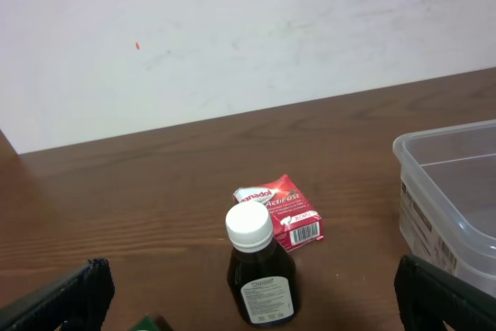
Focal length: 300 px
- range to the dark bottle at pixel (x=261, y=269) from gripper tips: 5 inches
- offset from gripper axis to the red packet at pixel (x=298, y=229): 2 inches right, then 4 inches down
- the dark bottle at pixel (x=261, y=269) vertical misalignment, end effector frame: 3 inches down
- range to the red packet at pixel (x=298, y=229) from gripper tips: 8 inches
